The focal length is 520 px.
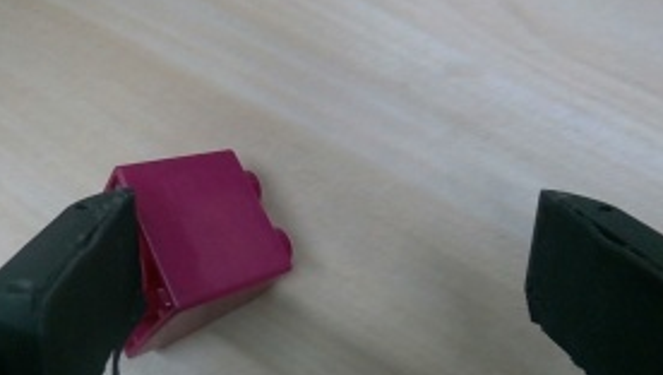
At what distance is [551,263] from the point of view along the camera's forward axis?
8.9 centimetres

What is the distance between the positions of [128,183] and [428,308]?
2.80 inches

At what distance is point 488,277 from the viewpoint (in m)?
0.122

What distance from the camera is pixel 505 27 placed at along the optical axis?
139mm

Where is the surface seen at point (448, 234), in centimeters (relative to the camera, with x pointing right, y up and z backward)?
(2.7, -1.1, -12.5)

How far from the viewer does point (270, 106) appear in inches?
5.36

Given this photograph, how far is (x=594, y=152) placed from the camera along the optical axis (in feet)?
0.424

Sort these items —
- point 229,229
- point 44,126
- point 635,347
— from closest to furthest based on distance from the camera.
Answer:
1. point 635,347
2. point 229,229
3. point 44,126

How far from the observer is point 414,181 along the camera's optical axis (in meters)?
0.129

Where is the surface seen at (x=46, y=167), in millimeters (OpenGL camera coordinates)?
(-77, 6, -134)

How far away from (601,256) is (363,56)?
81 millimetres

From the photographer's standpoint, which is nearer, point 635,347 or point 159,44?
point 635,347

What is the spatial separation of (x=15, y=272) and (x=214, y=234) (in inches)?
2.09

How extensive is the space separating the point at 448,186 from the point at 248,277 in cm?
5.3

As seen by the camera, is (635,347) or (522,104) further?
(522,104)

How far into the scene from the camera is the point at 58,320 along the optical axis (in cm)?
6.1

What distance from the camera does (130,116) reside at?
0.137 meters

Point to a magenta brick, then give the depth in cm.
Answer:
(205, 236), 10.7 cm
